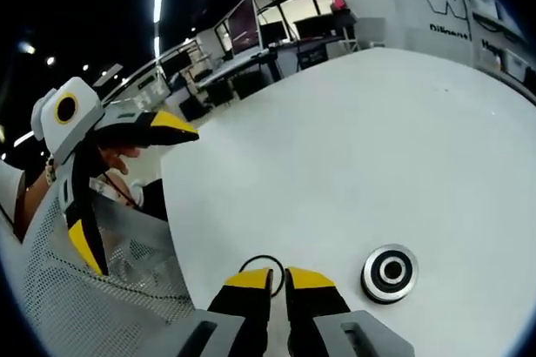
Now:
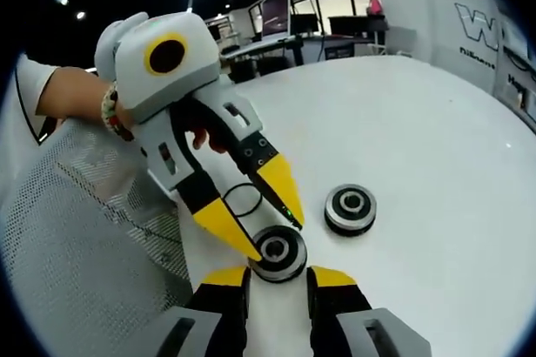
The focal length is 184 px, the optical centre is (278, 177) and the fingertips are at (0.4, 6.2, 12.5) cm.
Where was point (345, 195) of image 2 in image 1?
[385, 262]
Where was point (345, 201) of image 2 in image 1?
[385, 270]
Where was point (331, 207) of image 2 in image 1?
[370, 281]
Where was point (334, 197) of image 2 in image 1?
[373, 265]
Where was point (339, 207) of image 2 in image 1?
[379, 279]
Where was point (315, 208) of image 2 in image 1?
[350, 278]
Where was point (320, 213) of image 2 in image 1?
[356, 282]
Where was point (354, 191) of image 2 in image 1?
[394, 255]
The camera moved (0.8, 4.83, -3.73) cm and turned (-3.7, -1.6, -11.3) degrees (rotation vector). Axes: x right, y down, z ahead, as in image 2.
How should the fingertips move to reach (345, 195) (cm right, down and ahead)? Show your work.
Same point in image 1: (385, 262)
Lens distortion: too large to triangulate
Estimated depth ≈ 13.7 cm
Right of the camera ≈ 5.2 cm
Down from the camera ≈ 1.4 cm
From the fingertips = (right, down, depth) − fingertips = (5.2, 1.4, 13.7) − (0.4, 6.2, 12.5) = (4.8, -4.8, 1.2) cm
Would the fingertips close on that exact spot? no
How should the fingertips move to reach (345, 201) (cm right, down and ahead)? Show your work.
Same point in image 1: (385, 270)
Lens distortion: too large to triangulate
Estimated depth ≈ 13.6 cm
Right of the camera ≈ 5.1 cm
Down from the camera ≈ 1.8 cm
From the fingertips = (right, down, depth) − fingertips = (5.1, 1.8, 13.6) − (0.4, 6.2, 12.5) = (4.7, -4.4, 1.1) cm
Would the fingertips close on that exact spot? no
